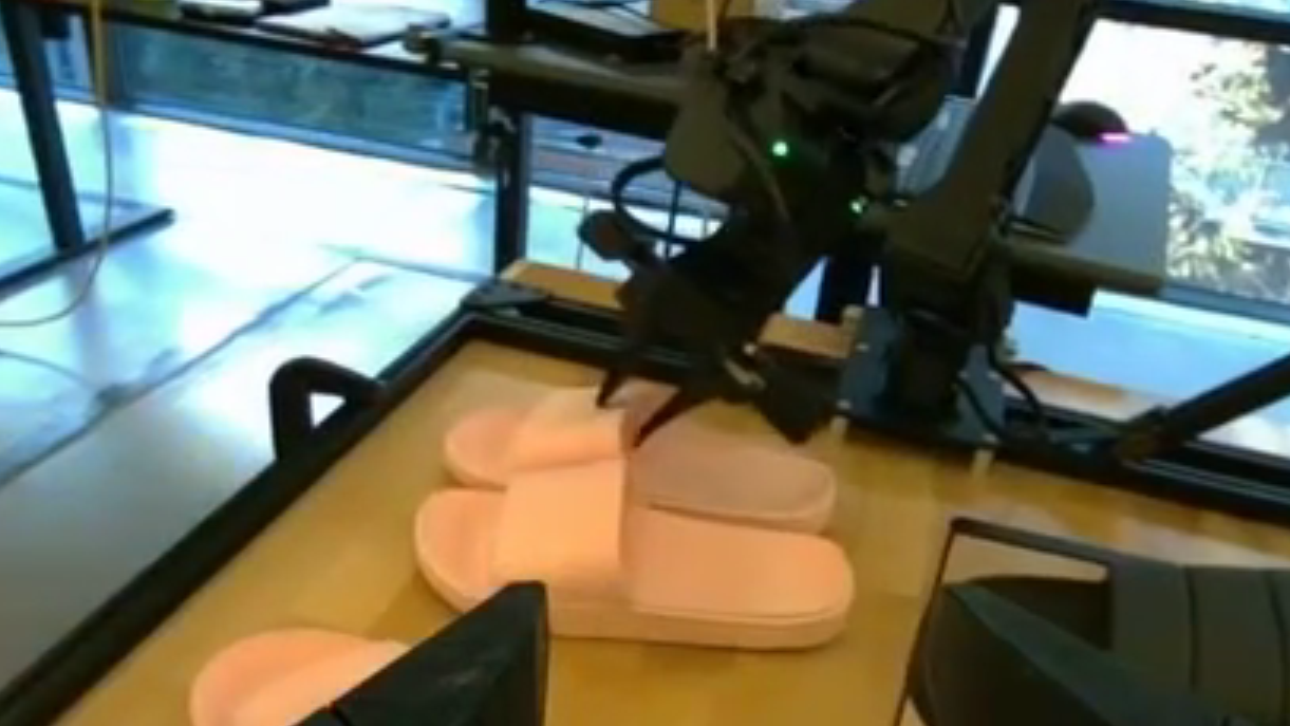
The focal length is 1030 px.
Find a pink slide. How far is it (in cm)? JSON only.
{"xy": [721, 477], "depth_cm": 67.1}
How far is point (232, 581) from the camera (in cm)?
57.7
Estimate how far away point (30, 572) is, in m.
1.915
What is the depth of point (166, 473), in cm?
222.1
